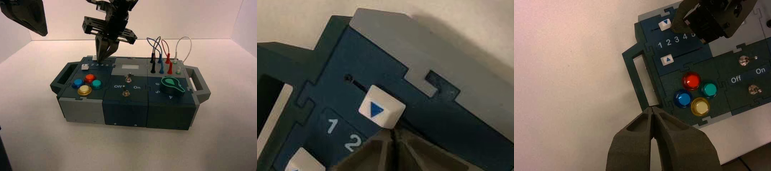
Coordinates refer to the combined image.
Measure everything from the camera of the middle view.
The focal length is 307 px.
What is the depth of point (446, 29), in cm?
21.6
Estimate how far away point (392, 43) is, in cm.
14.3
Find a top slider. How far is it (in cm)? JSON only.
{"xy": [381, 105], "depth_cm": 13.6}
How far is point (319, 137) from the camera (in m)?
0.167
